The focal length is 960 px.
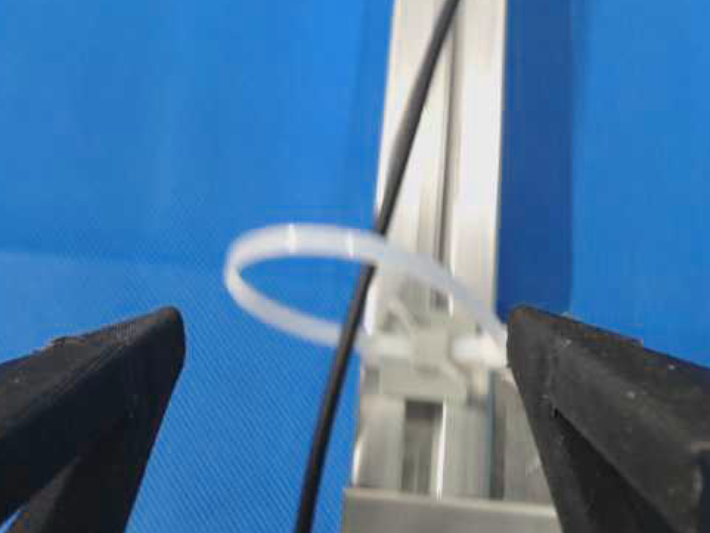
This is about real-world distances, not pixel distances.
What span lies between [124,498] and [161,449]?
101mm

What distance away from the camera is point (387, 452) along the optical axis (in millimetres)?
203

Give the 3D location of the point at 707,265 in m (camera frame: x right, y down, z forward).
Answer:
(0.092, 0.000, 0.252)

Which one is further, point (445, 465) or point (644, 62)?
point (644, 62)

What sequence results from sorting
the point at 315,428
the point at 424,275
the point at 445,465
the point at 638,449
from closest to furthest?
the point at 638,449 < the point at 424,275 < the point at 445,465 < the point at 315,428

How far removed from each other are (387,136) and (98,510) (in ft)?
0.453

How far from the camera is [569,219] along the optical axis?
25.8 centimetres

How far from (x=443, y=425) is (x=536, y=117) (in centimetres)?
10.7

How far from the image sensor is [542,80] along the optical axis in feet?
0.911

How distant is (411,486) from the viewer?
0.660 ft

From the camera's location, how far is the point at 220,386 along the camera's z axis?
238mm

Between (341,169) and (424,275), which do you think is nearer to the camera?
(424,275)

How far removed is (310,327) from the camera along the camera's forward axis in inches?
7.93

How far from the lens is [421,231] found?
228mm

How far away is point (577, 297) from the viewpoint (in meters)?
0.248

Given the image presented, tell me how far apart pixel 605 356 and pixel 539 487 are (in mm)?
95

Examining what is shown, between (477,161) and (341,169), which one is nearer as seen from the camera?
(477,161)

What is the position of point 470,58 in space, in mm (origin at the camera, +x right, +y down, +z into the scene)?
(30, -54, 249)

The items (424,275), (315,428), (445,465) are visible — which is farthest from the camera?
(315,428)

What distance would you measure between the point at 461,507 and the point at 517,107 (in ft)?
0.409

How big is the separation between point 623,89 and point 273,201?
4.15 inches

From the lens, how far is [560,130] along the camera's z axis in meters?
0.270

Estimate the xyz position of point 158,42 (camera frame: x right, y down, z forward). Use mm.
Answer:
(-58, -66, 285)
